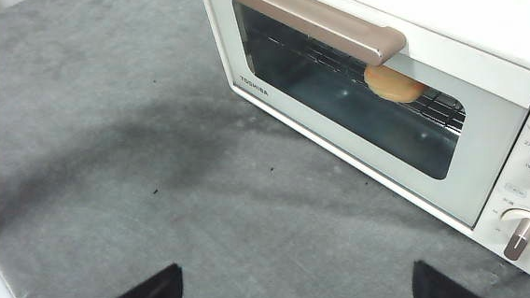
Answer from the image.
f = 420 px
the oven near (x=411, y=73) distance to camera: 27.6 cm
EE vertical move in image to aim at the oven near (x=411, y=73): up
the oven near (x=411, y=73) left-right offset: right: 7.4 cm
